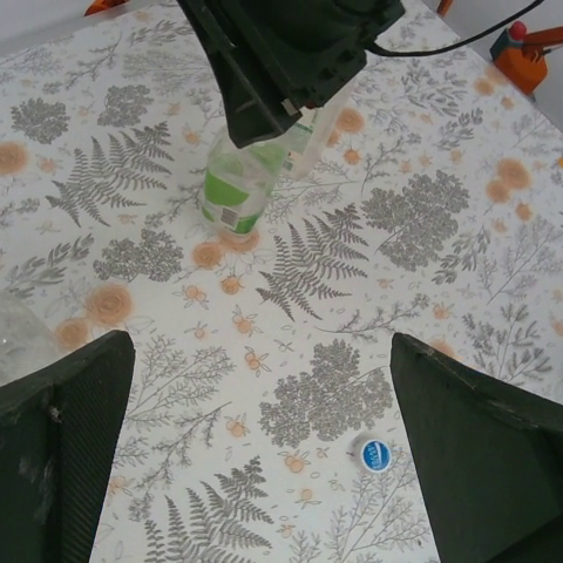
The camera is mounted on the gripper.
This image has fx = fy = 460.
- How far off is the bottle near 241,175 from the hand's fingertips? Roughly is fine. Reply in plain English.
- Estimated at 24 cm.
